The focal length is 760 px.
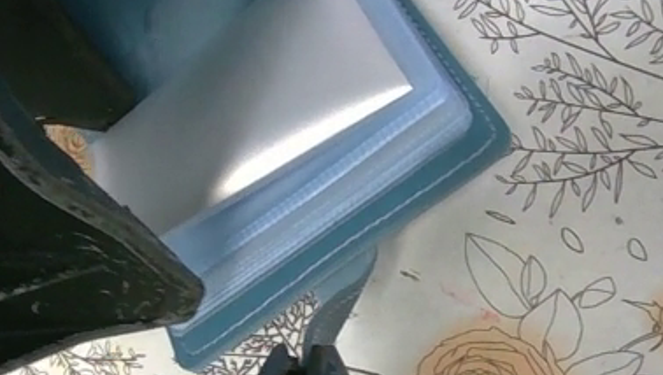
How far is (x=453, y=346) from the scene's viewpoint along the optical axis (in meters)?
0.200

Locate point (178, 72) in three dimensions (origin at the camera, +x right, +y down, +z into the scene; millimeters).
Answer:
(-44, -33, 222)

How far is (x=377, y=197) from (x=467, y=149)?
0.024 m

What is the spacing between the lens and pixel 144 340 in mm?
229

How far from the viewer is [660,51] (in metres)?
0.193

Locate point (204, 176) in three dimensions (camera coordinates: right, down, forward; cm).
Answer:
(-3.5, -0.3, 21.1)

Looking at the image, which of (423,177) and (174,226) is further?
(174,226)

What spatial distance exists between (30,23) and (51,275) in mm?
83

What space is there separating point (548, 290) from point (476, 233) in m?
0.023

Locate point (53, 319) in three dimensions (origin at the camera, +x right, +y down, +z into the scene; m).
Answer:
(-0.058, 0.028, 0.155)

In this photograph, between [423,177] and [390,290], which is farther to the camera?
[390,290]

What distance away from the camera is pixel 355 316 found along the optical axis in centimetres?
20.9

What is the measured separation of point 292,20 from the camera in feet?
0.695

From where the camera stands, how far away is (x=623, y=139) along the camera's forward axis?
0.193m

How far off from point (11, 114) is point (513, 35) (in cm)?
13.3

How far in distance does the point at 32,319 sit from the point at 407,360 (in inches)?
3.90

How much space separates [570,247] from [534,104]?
3.8 cm

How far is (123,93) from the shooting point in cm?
22.3

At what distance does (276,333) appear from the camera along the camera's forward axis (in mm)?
216

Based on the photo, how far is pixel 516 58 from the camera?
0.204 metres
